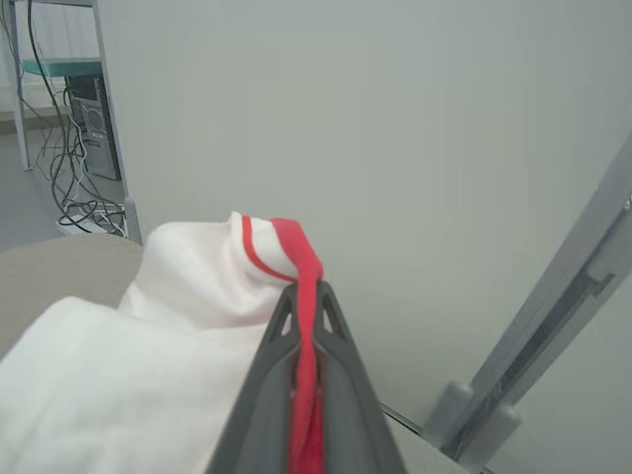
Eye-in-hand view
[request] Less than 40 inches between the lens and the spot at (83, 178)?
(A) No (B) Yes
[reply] (A)
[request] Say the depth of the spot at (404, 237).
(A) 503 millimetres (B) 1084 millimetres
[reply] (A)
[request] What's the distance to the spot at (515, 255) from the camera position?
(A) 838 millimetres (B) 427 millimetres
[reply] (B)
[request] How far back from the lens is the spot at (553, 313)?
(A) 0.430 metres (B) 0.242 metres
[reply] (A)
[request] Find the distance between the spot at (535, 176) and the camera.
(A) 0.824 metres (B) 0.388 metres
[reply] (B)
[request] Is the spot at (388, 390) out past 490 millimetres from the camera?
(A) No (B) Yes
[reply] (B)
